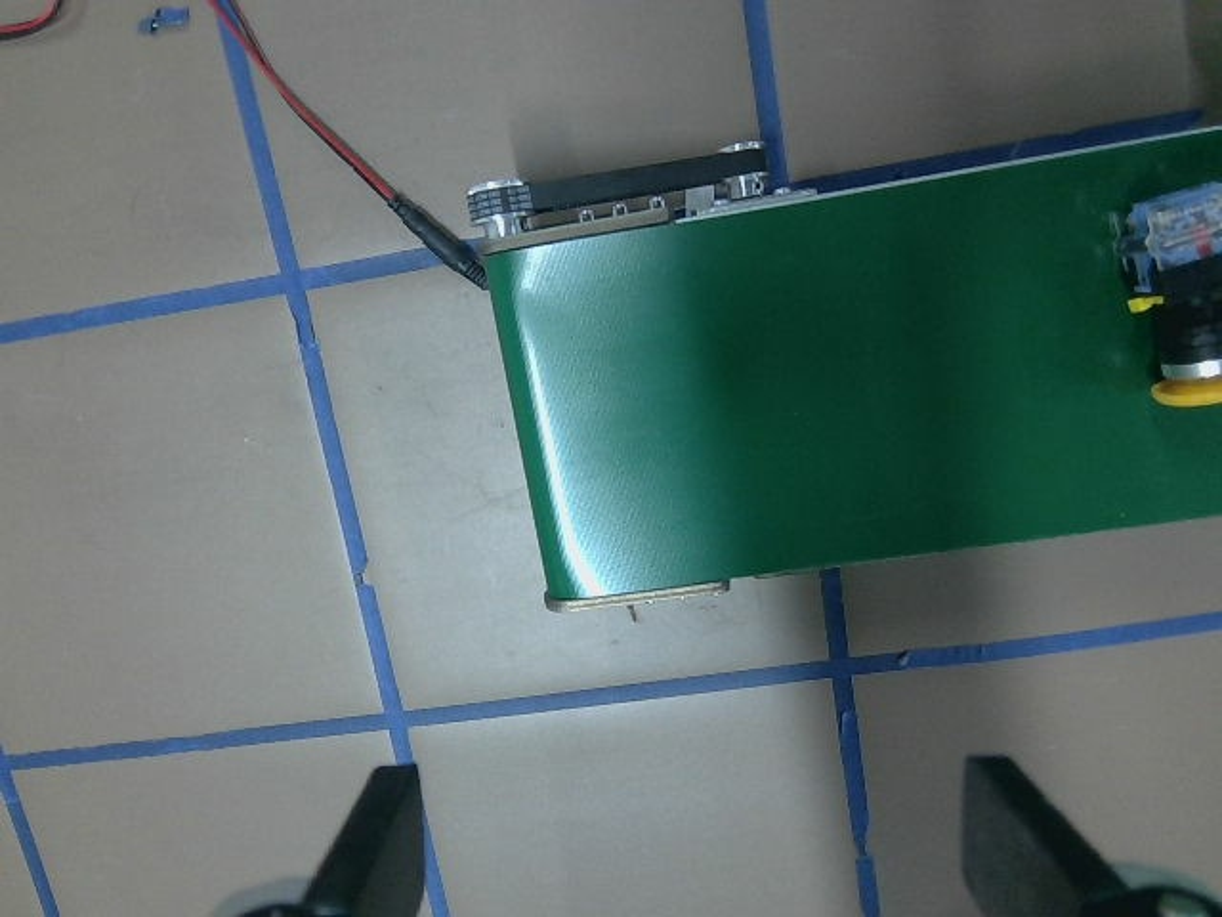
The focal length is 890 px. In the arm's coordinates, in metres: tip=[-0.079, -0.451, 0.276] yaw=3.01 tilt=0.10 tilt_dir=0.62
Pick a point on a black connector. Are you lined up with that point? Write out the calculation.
Black connector: at (440, 239)
Going straight down, the gripper lands at: (686, 506)
Gap right in the image ≈ -0.116 m
Gap up in the image ≈ 0.116 m
Image right, in the arm's axes = (cos(yaw), sin(yaw)) = (cos(3.01), sin(3.01)) = (-0.991, 0.131)
Image up, in the arm's axes = (-sin(yaw), cos(yaw)) = (-0.131, -0.991)
Move = gap right · image right + gap up · image up = -0.116 · (-0.991, 0.131) + 0.116 · (-0.131, -0.991) = (0.100, -0.130) m
New position = tip + move = (-0.079, -0.451) + (0.100, -0.130) = (0.021, -0.581) m
Length of the move = √(0.100² + (-0.130)²) = 0.164 m
Lined up (within 0.02 m)? 0.164 ≥ 0.02, so no
